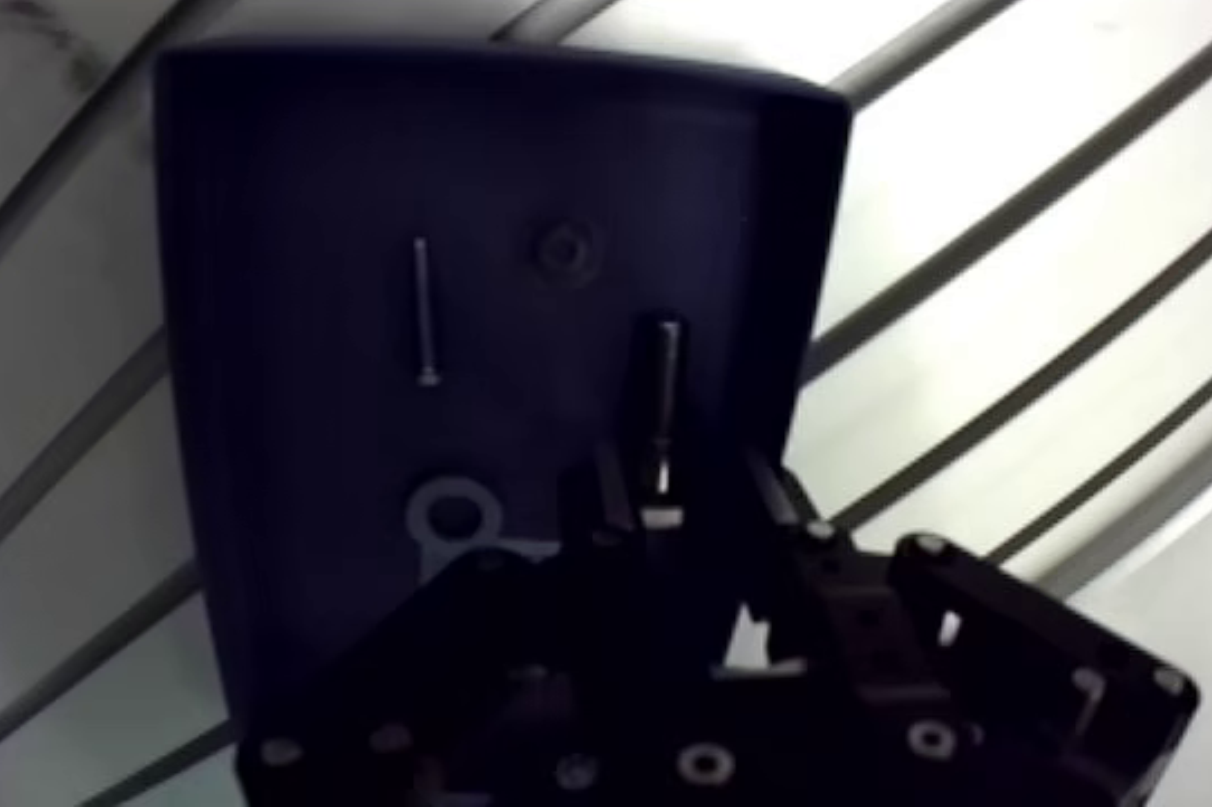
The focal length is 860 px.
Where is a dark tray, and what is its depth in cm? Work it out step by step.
Location: (502, 150)
Endpoints: (175, 383), (794, 383)
Span in the image = 794 - 175 = 619 px
Physical span ≈ 12.6 cm
Depth = focal length · physical span / span in the image = 860 · 12.6 / 619 = 17.5 cm
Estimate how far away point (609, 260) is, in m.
0.176
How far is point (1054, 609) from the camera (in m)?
0.111
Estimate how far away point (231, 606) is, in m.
0.196
